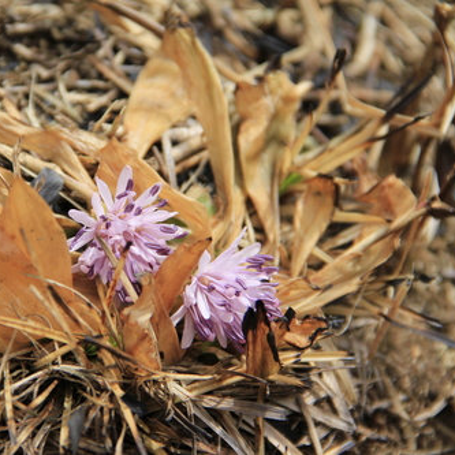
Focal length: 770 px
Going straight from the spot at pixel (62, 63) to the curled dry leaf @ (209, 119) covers 0.070 metres.
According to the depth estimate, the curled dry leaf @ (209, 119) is 0.287 metres from the camera.
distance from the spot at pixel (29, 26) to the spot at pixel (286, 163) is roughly 0.121 metres
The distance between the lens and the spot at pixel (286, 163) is 0.293 metres.
